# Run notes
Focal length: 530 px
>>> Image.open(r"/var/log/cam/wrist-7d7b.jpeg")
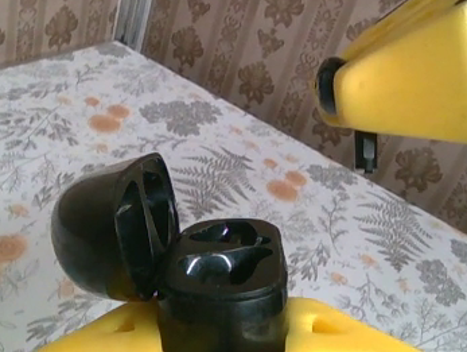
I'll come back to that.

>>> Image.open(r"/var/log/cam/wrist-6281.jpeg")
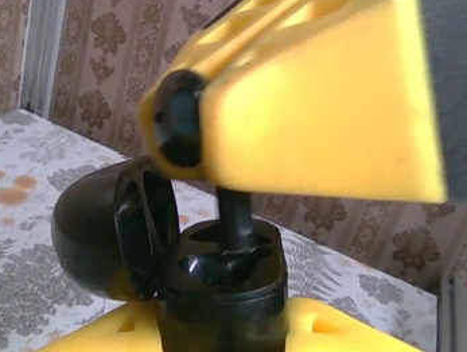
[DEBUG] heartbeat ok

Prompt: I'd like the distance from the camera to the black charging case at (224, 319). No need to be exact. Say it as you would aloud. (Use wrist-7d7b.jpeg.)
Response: seventy-three millimetres

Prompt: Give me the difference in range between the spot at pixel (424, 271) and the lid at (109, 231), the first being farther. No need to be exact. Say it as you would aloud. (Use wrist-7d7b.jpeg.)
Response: five hundred thirty-two millimetres

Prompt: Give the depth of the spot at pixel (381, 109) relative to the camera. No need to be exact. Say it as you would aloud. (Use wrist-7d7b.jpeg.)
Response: one hundred thirty millimetres

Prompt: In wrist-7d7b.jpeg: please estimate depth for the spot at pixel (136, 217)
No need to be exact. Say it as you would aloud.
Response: eighty-one millimetres

